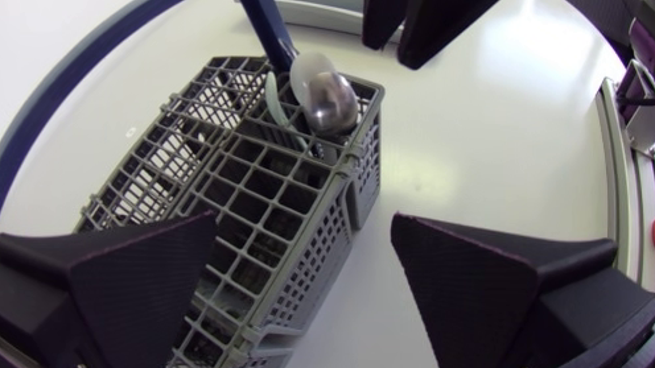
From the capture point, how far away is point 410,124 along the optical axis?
0.305m

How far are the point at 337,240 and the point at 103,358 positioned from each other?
164 mm

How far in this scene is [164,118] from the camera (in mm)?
197

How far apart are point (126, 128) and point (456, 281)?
0.478 metres

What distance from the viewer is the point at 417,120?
30.6 centimetres

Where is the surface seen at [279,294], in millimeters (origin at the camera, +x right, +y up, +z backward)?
(-21, -51, -130)

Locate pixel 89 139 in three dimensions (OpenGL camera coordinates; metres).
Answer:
(-0.408, 0.064, -0.392)

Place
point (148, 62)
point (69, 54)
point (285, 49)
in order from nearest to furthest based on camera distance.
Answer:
point (69, 54) → point (285, 49) → point (148, 62)

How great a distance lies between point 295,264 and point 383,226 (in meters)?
0.137

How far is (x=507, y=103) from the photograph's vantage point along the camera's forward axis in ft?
0.979

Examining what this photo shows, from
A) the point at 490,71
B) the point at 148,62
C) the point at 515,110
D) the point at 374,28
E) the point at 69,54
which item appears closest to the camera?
the point at 69,54

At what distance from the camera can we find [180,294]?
0.079 metres

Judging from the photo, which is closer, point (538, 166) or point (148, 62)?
point (538, 166)

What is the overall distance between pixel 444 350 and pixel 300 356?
0.569 ft

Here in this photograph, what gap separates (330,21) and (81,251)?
433 millimetres

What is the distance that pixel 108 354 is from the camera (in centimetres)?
4.3

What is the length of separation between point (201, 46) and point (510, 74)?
0.504 m

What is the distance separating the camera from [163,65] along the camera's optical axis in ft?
1.506

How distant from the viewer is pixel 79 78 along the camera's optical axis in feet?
0.238

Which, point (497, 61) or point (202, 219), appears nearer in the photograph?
point (202, 219)

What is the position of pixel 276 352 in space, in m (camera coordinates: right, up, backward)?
(-0.031, -0.113, -0.174)

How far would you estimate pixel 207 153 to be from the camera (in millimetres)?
165

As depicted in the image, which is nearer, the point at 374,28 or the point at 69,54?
the point at 69,54
